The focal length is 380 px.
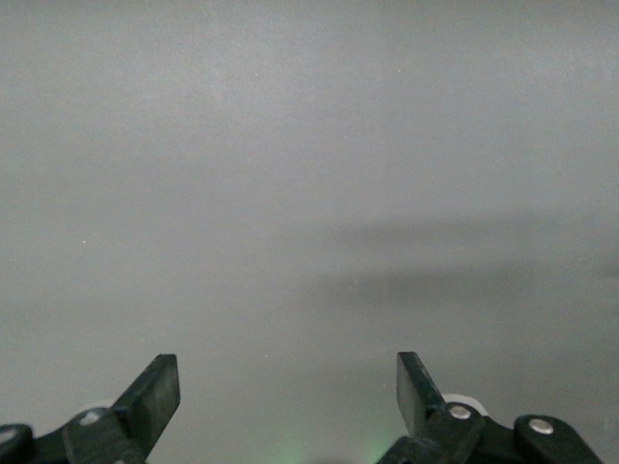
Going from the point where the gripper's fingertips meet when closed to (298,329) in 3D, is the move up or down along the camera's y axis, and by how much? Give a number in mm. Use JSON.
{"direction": "down", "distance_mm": 80}

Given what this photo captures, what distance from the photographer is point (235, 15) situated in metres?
0.463

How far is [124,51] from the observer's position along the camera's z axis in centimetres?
47.6

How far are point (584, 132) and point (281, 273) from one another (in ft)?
1.484

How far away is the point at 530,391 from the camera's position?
1.952ft

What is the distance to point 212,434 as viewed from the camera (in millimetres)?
626

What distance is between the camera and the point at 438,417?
10.3 centimetres

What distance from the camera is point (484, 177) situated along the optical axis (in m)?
0.510

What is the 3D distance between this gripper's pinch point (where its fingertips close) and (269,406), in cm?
49.9

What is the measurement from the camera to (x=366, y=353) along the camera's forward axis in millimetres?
582

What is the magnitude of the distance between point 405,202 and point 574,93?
0.835 ft

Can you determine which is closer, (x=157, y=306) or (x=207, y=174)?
(x=207, y=174)

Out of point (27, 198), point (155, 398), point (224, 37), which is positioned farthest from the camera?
point (27, 198)

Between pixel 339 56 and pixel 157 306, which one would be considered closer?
pixel 339 56

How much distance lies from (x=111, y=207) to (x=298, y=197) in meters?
0.265

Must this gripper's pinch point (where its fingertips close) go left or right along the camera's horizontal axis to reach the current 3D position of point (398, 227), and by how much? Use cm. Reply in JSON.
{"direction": "right", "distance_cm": 13.2}

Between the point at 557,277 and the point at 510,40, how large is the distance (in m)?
0.337

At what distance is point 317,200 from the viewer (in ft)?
1.711

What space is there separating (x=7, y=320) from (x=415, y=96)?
68.7 cm

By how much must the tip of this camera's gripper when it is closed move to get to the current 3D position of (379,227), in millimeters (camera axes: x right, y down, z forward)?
(105, -74, 366)

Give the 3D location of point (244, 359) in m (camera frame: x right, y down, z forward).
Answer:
(-0.107, 0.193, 0.588)

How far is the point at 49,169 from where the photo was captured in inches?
20.28

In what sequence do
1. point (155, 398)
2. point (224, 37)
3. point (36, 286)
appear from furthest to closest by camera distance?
1. point (36, 286)
2. point (224, 37)
3. point (155, 398)

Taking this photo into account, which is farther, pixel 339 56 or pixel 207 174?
pixel 207 174

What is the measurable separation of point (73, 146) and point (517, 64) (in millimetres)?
595

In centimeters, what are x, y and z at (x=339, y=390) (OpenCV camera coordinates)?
(4.4, 24.7, 60.0)

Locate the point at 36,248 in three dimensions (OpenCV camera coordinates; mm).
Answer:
(-405, 19, 545)
